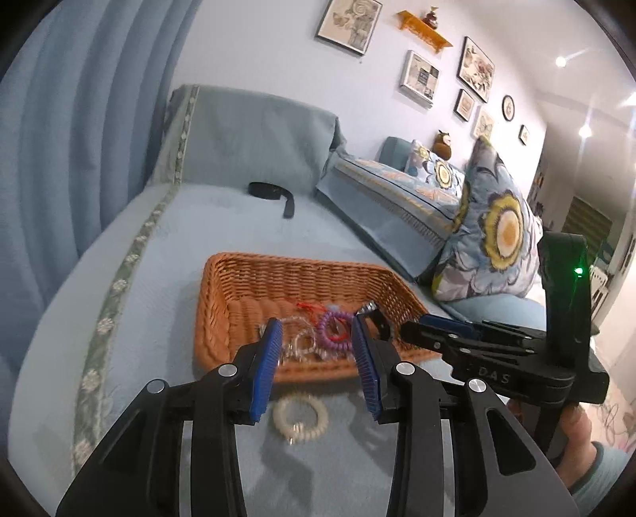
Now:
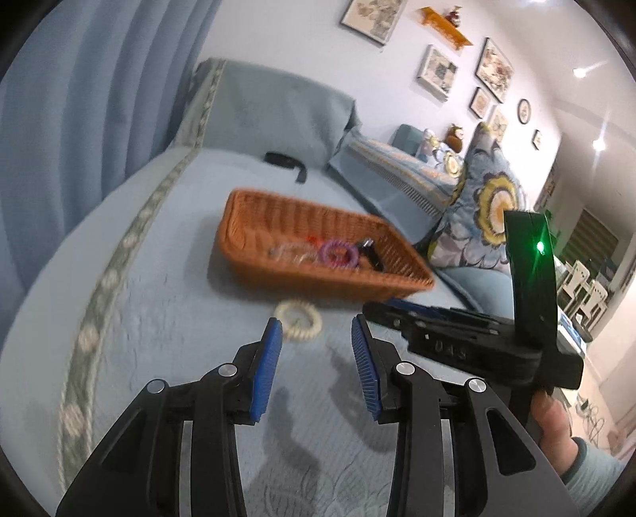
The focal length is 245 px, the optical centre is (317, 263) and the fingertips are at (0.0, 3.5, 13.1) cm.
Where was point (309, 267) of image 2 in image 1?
[308, 367]
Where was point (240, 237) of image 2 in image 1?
[222, 324]
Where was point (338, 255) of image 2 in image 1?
[338, 328]
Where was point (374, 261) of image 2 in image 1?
[379, 322]
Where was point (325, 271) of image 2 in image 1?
[327, 369]
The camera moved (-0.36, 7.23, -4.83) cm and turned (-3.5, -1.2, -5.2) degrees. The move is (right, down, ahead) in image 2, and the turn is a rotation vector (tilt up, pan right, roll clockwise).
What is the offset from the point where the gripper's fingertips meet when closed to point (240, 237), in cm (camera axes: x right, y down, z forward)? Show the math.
In image 1: (222, 324)
Lens distortion: small
Corrected for the turn = (222, 324) rotated by (3.5, 1.2, 5.2) degrees = (225, 300)
Parallax in y = 300 - 237 = 63 px
Pixels from centre = 300 - 263 = 37 px
Depth = (focal length * move down - pixels from centre * move ahead) / parallax = (245 * 7.23 - 37 * (-4.83)) / 63 = (1771.35 - (-178.71)) / 63 = 1950.06 / 63 = 31.0 cm
Right of the camera ~ -10.1 cm
Down from the camera ~ -3.4 cm
From the fingertips = (right, down, depth) - fingertips = (-10.1, -3.4, 31.0) - (0.0, 3.5, 13.1) = (-10.1, -6.9, 17.9) cm
Is that point where the fingertips would close? no
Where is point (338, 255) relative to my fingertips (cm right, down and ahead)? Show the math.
In image 1: (338, 328)
Lens distortion: small
Corrected for the turn = (338, 328) rotated by (3.5, 1.2, 5.2) degrees = (338, 314)
Parallax in y = 314 - 255 = 59 px
Pixels from centre = 314 - 263 = 51 px
Depth = (focal length * move down - pixels from centre * move ahead) / parallax = (245 * 7.23 - 51 * (-4.83)) / 59 = (1771.35 - (-246.33)) / 59 = 2017.68 / 59 = 34.2 cm
Right of the camera = (x - centre x) * depth / focal length = (338 - 317) * 34.2 / 245 = 2.9 cm
Down from the camera = (y - centre y) * depth / focal length = (255 - 263) * 34.2 / 245 = -1.1 cm
From the fingertips = (right, down, depth) - fingertips = (2.9, -1.1, 34.2) - (0.0, 3.5, 13.1) = (2.9, -4.6, 21.1) cm
Is that point where the fingertips would close? no
